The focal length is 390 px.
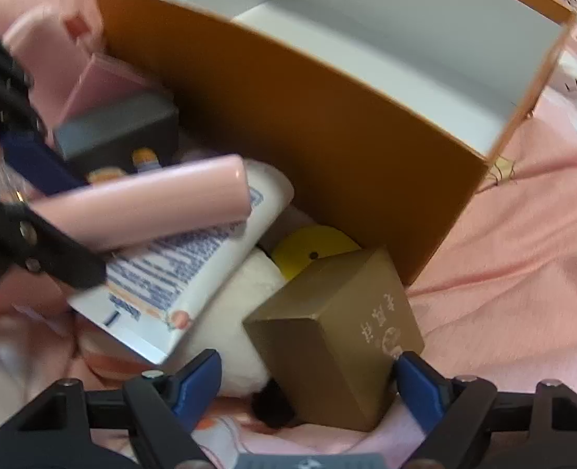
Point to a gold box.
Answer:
(343, 331)

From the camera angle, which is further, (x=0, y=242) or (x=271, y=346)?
(x=271, y=346)

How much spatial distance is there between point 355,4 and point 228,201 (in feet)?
0.996

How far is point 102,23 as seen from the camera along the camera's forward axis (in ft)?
0.898

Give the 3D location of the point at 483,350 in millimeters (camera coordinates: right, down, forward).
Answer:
(97, 57, 172)

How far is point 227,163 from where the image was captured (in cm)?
16.3

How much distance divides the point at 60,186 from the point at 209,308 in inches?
3.72

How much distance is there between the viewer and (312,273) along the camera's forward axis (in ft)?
0.623

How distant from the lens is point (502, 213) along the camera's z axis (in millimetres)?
245

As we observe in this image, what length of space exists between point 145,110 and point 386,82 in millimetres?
203

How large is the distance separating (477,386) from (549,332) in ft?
0.401

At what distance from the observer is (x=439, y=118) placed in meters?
0.291

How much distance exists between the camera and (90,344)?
0.547 ft

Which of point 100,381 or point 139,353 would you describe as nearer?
point 139,353

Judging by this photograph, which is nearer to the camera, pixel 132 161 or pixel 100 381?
pixel 100 381

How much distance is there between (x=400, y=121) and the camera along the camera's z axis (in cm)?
14.8

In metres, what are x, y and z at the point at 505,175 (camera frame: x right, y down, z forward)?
(0.164, -0.047, 0.262)

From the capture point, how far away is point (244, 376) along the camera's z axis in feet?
0.559
